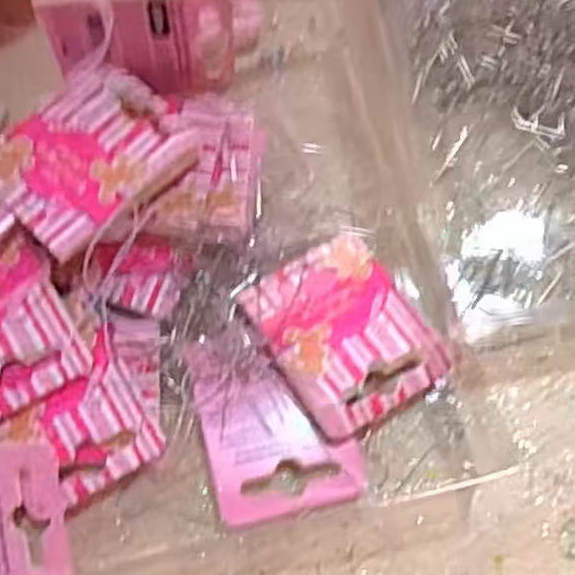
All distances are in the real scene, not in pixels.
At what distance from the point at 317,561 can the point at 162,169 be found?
12.8 centimetres

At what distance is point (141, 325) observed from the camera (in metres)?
0.246

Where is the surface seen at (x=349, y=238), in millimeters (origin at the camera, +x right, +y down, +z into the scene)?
(20, -16, 254)

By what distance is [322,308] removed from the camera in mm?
239

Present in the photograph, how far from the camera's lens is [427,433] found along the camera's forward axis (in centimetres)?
23.6

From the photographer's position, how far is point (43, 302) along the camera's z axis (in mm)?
241

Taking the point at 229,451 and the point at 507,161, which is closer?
the point at 229,451

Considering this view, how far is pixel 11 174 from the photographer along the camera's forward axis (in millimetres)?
243

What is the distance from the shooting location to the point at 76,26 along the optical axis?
245mm

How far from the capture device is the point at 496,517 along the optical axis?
225 mm

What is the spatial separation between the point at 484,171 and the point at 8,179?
0.153m

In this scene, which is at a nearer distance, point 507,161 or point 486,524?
point 486,524

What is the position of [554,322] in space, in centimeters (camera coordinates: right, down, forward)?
(8.7, 1.2, 24.6)

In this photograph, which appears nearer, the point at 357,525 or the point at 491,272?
the point at 357,525

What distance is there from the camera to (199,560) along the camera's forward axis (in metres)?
0.225

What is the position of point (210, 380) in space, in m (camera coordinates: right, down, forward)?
(-0.023, 0.029, 0.234)

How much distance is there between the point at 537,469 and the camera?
0.230 m

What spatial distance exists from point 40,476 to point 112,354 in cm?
4.2

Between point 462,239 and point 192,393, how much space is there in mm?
101

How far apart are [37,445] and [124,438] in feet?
0.083

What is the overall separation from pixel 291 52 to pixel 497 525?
0.179 meters
